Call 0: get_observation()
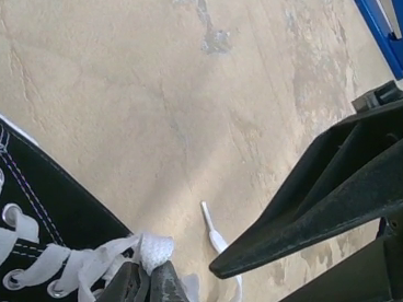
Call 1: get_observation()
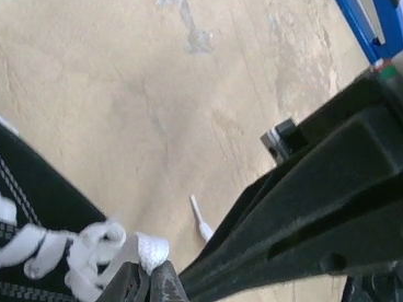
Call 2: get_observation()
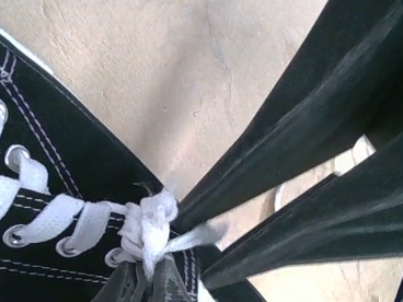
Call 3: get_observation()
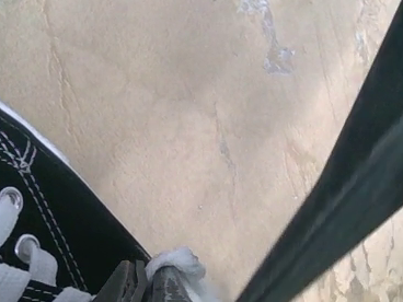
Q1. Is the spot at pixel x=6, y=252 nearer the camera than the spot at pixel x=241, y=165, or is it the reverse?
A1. the spot at pixel x=6, y=252

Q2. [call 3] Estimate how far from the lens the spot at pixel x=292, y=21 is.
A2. 32.2 cm

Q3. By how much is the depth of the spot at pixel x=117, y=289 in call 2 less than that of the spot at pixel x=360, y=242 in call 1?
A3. 5.3 cm

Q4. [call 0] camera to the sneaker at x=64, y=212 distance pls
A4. 19.2 cm

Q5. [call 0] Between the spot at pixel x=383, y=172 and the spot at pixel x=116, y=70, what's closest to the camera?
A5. the spot at pixel x=383, y=172

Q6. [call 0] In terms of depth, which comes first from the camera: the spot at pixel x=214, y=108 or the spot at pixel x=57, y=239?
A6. the spot at pixel x=57, y=239

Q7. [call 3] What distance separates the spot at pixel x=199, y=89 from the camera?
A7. 24.9 cm

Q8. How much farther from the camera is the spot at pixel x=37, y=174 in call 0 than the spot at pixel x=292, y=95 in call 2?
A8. 5.2 cm

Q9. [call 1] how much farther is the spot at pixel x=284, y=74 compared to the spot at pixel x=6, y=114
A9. 20.1 cm

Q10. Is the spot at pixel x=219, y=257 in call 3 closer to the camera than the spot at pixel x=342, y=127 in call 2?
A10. no

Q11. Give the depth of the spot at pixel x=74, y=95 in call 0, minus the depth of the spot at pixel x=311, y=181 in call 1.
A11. 7.4 cm

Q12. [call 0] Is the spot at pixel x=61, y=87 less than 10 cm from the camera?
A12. no

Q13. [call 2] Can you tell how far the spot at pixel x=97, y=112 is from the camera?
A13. 20.0 cm

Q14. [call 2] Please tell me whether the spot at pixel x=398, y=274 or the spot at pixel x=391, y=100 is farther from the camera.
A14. the spot at pixel x=398, y=274

